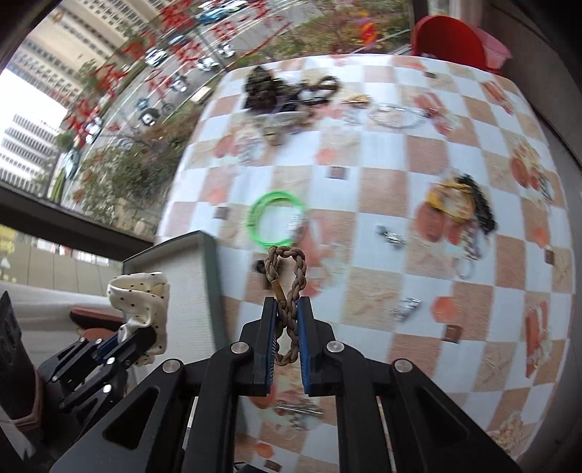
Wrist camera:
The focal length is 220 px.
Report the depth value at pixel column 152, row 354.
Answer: 15.2 centimeters.
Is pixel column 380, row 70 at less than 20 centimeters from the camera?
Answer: Nope.
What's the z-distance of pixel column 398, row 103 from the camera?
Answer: 27.1 centimeters.
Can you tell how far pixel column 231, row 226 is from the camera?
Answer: 31.7 centimeters.
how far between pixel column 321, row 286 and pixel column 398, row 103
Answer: 31.2 centimeters.
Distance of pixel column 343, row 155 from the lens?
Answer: 28.3 centimeters.
